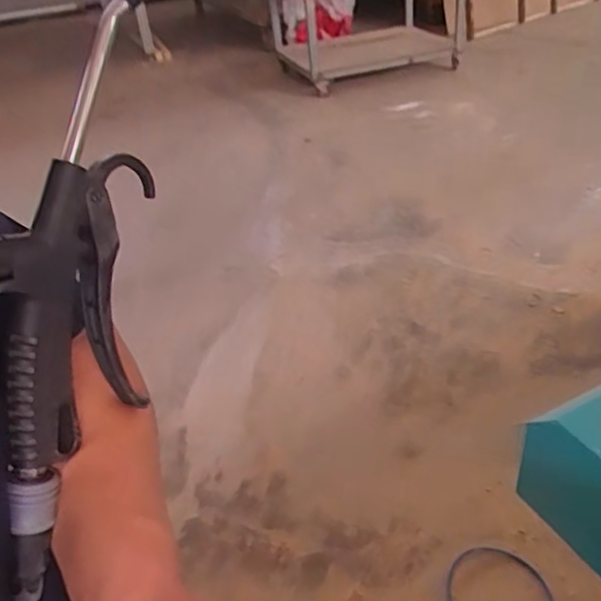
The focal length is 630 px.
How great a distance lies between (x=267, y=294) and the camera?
226.6 cm

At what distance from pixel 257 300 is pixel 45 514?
1.932 metres

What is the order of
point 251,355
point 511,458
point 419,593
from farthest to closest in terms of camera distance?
1. point 251,355
2. point 511,458
3. point 419,593

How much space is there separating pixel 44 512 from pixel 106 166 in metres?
0.175

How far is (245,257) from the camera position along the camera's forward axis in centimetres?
238.9

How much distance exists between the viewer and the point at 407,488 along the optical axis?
5.182ft

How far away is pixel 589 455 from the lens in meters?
0.807

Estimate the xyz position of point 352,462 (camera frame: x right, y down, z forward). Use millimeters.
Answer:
(139, 430, 1656)

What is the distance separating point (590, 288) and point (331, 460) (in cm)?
108.5

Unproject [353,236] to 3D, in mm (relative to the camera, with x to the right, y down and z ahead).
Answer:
(206, -246, 2433)

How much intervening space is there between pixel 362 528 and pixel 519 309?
37.02 inches

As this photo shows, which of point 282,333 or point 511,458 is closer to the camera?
point 511,458

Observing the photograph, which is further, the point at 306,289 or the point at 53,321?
the point at 306,289

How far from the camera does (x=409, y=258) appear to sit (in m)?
2.280

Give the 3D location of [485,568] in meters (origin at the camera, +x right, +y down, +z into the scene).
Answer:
(0.427, 0.617, 1.415)

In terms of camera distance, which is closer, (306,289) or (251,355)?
(251,355)

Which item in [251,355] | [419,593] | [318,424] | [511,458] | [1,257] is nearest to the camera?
[1,257]

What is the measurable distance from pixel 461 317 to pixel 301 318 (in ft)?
1.769

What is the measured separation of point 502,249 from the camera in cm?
226.6

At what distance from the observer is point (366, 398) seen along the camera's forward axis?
181.4 centimetres

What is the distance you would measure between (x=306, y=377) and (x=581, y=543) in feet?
3.782

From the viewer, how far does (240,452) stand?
5.701 ft

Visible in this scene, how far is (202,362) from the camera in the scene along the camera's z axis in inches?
80.70
